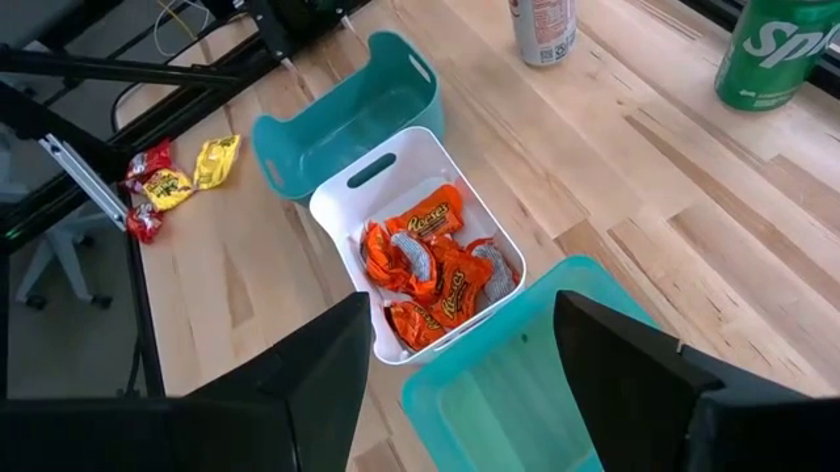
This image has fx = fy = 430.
Which horizontal direction must the green can located at column 785, row 30 itself travel to be centred in the picture?

left

To narrow the gripper's gap from the orange packet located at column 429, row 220, is a move to the left or to the right needed?

left

Answer with one object name: which is farther from the gripper's fingertips, the orange candy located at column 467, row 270 or the silver can located at column 546, row 32?

silver can

